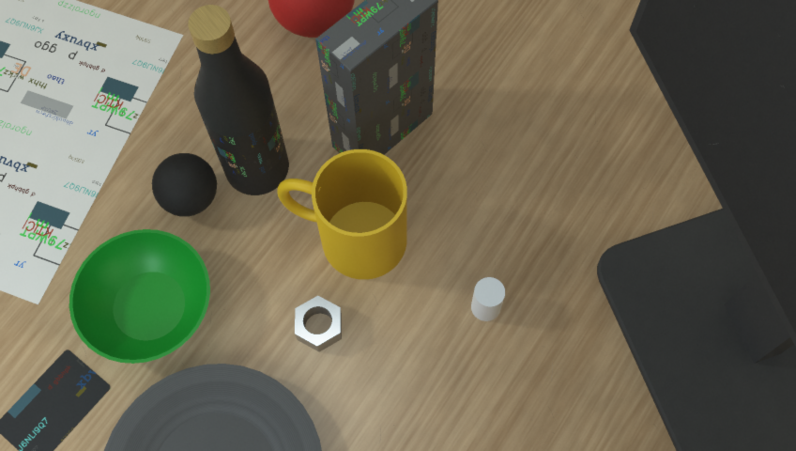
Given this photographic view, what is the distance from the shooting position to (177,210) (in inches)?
32.78

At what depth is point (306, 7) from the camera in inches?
34.55

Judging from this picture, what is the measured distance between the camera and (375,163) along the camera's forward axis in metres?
0.790

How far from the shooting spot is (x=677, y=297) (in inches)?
32.43

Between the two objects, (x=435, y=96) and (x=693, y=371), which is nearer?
(x=693, y=371)

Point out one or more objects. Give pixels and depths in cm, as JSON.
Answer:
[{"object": "cylinder", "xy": [487, 299], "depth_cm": 79.1}, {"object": "bowl", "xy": [139, 296], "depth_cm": 83.4}]

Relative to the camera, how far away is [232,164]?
820 mm

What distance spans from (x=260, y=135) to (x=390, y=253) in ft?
0.481

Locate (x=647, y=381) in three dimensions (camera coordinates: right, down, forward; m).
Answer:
(0.209, 0.130, 0.798)

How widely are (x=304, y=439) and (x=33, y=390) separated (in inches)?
9.34

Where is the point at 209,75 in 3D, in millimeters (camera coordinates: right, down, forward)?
(-141, -112, 713)

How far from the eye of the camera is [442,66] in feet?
3.037

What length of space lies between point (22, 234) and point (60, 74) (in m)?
0.167

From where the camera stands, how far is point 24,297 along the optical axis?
0.839 meters

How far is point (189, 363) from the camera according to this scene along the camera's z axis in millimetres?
815

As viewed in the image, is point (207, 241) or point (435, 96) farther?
point (435, 96)

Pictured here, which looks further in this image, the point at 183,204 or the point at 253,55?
the point at 253,55

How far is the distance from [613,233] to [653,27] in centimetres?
19.2
